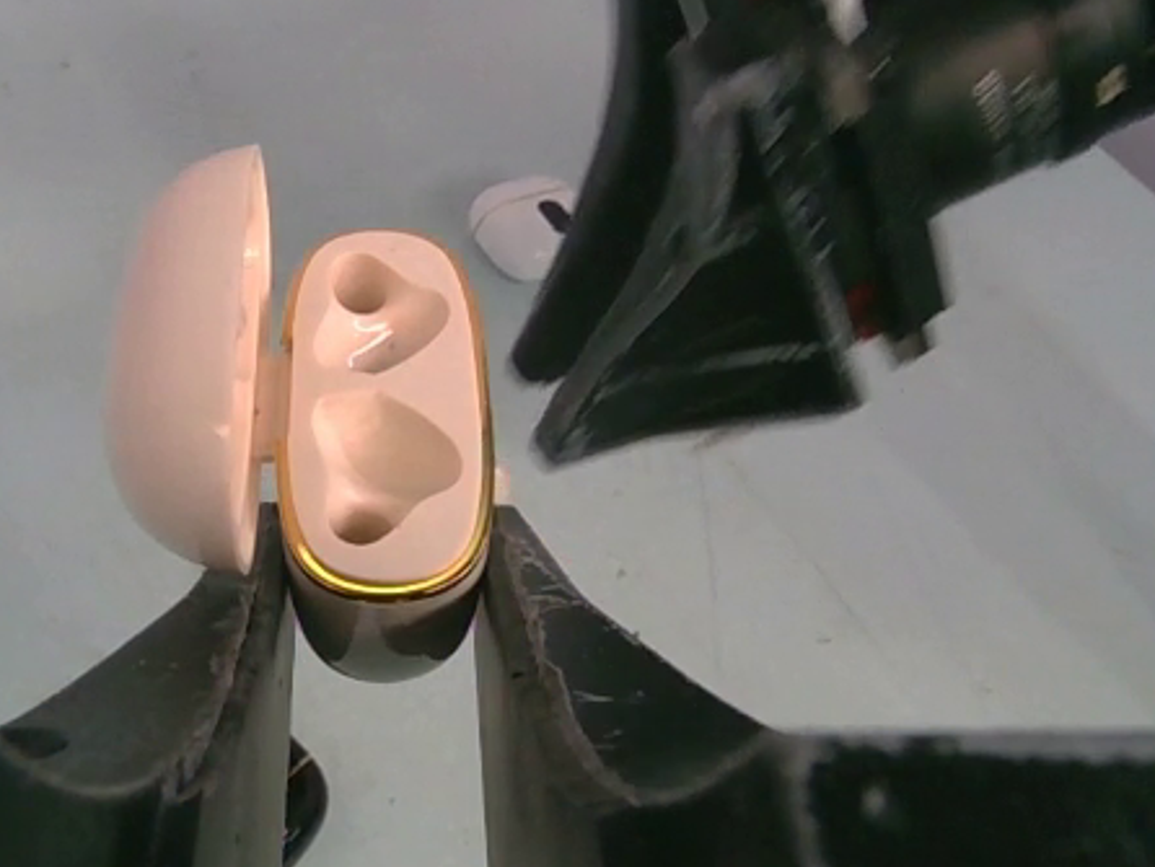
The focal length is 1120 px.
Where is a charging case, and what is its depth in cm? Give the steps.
Position in the image: (348, 405)
Endpoints: (120, 313), (490, 511)
Size in the image = √((490 − 120)² + (511 − 313)²) = 420 px
Physical size ≈ 4.2 cm
Depth = focal length × physical size / size in the image = 1120 × 4.2 / 420 = 11.2 cm
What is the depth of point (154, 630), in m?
0.102
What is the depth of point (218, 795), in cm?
7.5
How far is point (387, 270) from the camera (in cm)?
13.3
